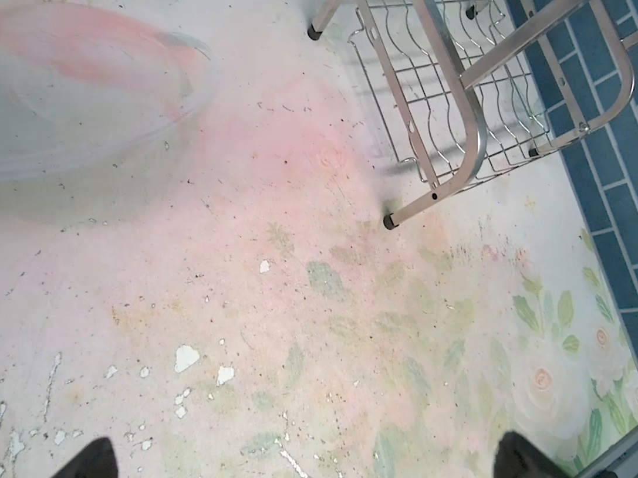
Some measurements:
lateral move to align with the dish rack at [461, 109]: 124 millimetres right
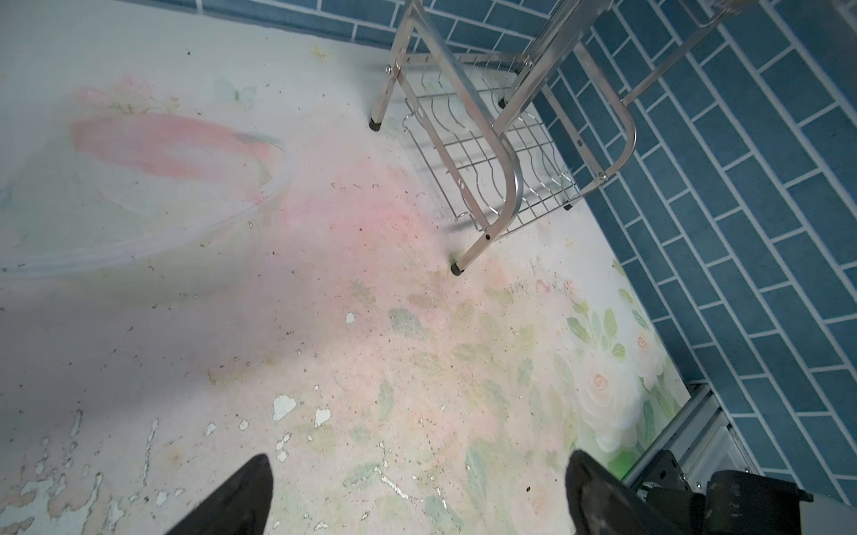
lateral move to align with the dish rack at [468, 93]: 47 millimetres right
